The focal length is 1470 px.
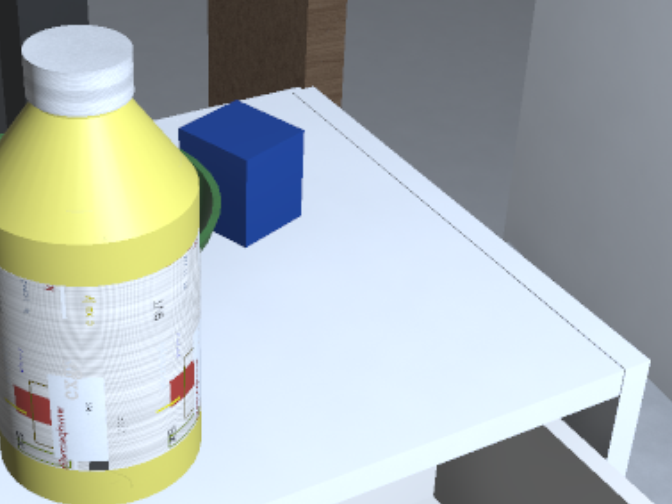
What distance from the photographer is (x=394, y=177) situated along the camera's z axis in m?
0.631

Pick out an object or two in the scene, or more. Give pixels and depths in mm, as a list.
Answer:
- bottle (90, 280): 407 mm
- block (248, 168): 561 mm

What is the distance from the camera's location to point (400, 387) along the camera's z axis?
51.1 cm

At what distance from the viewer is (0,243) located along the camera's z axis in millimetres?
408

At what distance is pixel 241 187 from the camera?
567 millimetres

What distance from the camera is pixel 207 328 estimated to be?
53.4 centimetres

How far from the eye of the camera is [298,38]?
8.437 ft
